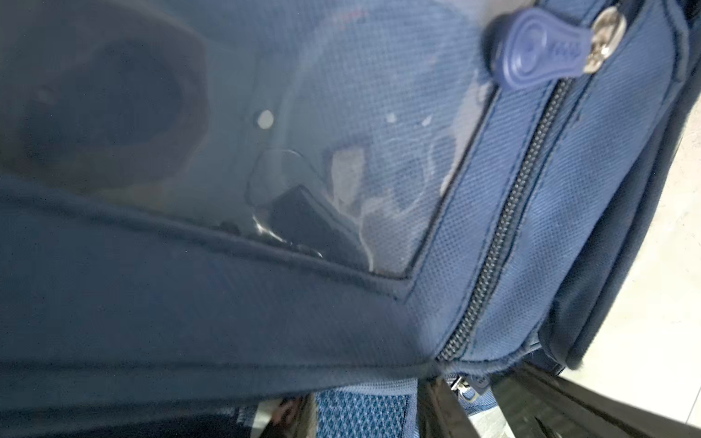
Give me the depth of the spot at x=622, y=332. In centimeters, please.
Roughly 57.9 centimeters
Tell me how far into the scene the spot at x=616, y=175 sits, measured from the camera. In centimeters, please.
Roughly 9.3 centimeters
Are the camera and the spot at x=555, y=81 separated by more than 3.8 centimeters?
Yes
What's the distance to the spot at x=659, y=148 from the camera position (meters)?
Roughly 0.099 meters
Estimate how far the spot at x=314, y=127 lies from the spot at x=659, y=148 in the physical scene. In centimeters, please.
Roughly 12.0 centimeters
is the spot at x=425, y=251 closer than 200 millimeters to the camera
Yes
